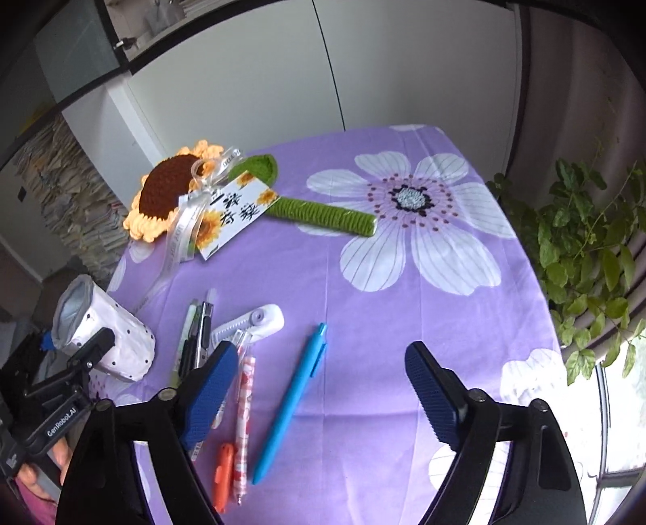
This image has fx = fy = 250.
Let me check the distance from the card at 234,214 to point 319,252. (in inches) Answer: About 4 in.
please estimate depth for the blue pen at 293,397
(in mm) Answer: Somewhere near 167 mm.
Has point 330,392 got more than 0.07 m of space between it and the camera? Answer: yes
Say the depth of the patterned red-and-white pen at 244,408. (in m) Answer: That's 0.17 m.
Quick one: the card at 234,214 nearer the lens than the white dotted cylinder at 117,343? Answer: no
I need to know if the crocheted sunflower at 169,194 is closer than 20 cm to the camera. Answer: no
